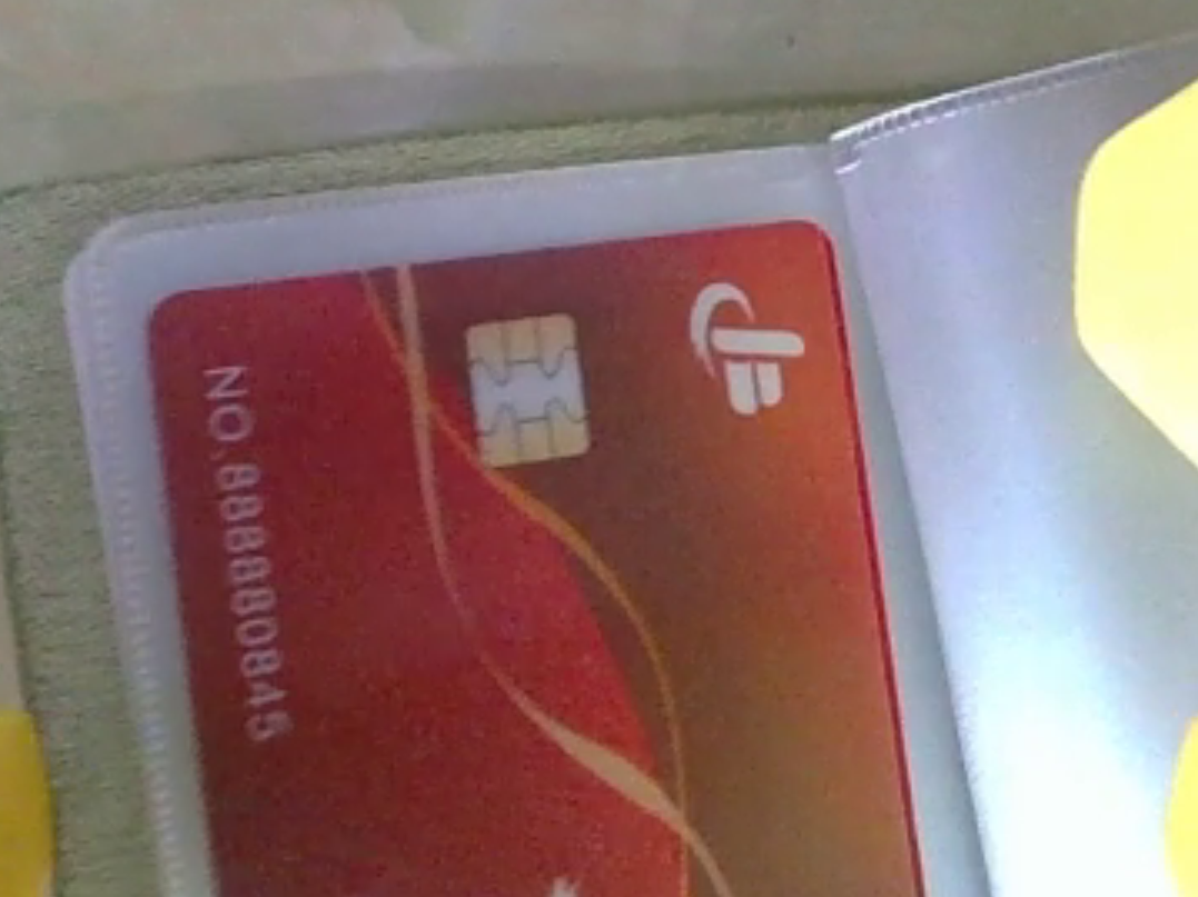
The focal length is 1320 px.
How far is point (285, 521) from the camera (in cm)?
10.8
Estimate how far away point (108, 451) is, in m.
0.113
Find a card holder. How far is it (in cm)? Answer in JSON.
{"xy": [25, 491], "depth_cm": 11.3}
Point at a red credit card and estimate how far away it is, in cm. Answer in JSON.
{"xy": [528, 655], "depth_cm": 11.0}
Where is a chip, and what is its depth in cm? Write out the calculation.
Pixel: (528, 391)
Opposite edges: (519, 321), (535, 460)
Size in pixels = sqrt((535 - 519)^2 + (460 - 321)^2) = 140 px
True size ≈ 1.2 cm
Distance from the camera = focal length * true size / size in pixels = 1320 * 1.2 / 140 = 11.3 cm
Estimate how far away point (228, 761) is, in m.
0.107
